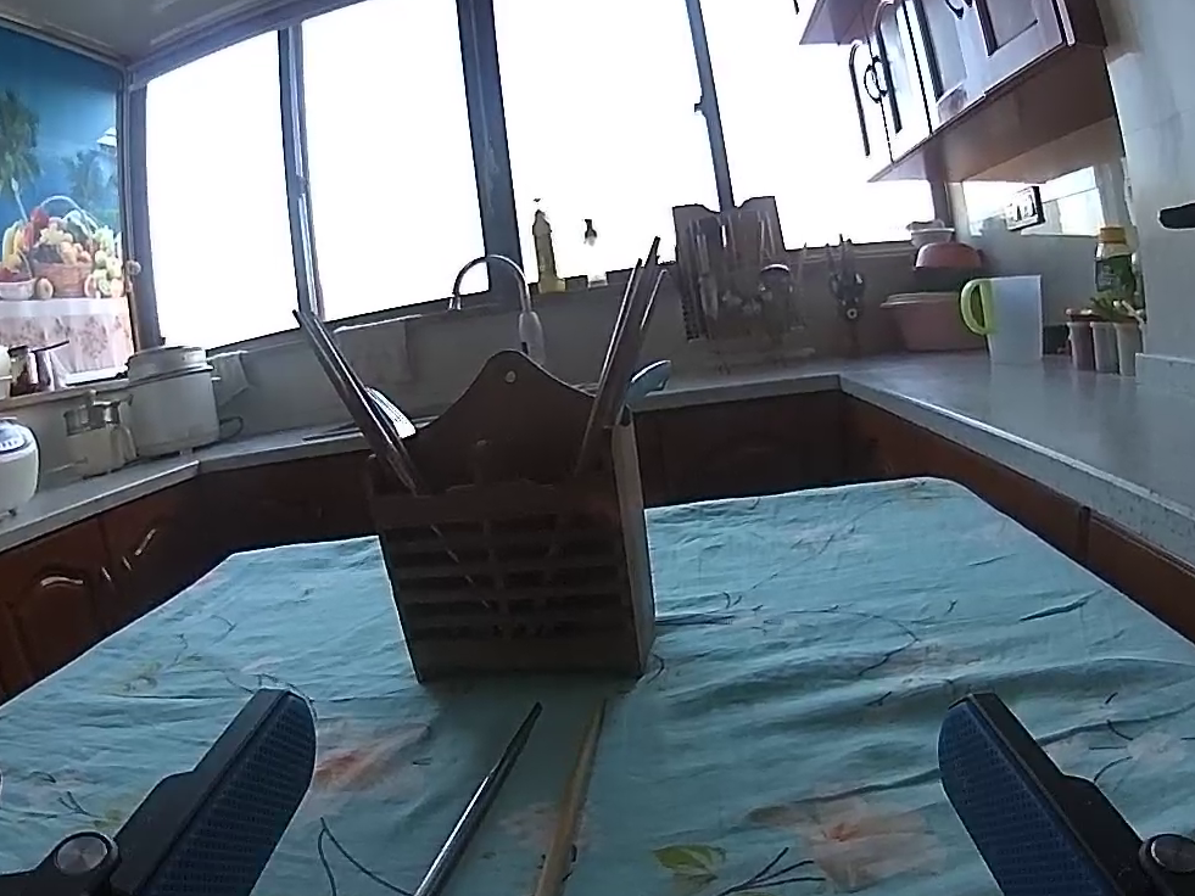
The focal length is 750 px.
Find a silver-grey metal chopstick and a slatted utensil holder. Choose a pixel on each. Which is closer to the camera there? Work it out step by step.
Silver-grey metal chopstick: at (508, 759), depth ≈ 32.8 cm
Slatted utensil holder: at (515, 561), depth ≈ 40.5 cm
Comparison: 32.8 < 40.5
Closer to the camera: silver-grey metal chopstick
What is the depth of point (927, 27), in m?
1.188
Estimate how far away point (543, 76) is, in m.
2.016
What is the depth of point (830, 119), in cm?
196.2
